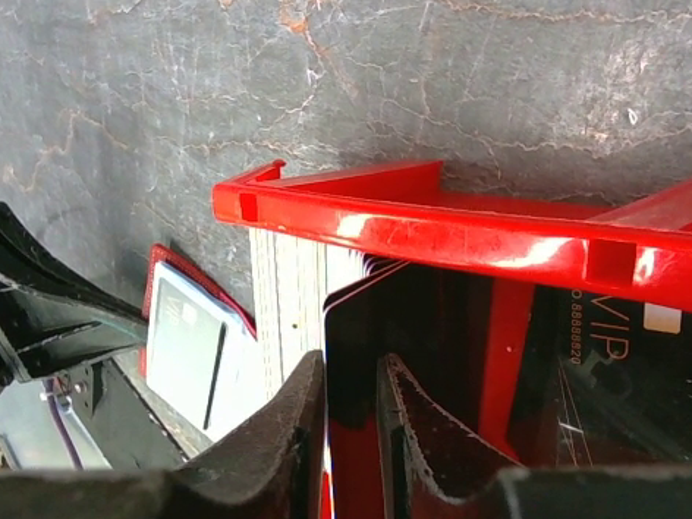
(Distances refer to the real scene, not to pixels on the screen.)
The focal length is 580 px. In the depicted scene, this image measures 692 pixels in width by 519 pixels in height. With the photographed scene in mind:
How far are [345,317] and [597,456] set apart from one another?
89 mm

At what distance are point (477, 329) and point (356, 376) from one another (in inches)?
2.10

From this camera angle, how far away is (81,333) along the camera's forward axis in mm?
351

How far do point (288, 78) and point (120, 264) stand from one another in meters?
0.220

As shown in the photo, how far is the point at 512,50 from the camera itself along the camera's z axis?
171 mm

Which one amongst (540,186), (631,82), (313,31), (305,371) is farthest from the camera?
(313,31)

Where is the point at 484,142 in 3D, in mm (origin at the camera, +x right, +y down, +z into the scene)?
(44, -37, 184)

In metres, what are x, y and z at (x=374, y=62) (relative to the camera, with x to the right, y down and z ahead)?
(0.010, -0.070, 0.208)

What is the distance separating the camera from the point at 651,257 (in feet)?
0.261

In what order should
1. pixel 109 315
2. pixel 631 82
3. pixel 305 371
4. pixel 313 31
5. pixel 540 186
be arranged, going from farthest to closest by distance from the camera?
pixel 109 315 > pixel 313 31 > pixel 540 186 > pixel 631 82 > pixel 305 371

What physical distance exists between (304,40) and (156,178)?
0.147 metres

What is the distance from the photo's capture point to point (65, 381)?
51.7 cm

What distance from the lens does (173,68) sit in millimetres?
299

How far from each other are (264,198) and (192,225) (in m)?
0.189

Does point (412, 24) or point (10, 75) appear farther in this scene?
point (10, 75)

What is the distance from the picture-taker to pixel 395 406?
0.103 meters

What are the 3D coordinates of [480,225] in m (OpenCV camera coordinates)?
(0.023, -0.006, 0.098)

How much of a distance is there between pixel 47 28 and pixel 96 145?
3.45 inches

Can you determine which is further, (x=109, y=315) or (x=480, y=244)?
(x=109, y=315)

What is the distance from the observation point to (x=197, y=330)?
0.318m

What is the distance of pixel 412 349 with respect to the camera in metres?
0.154

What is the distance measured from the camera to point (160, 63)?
30.7 centimetres

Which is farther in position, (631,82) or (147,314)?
(147,314)
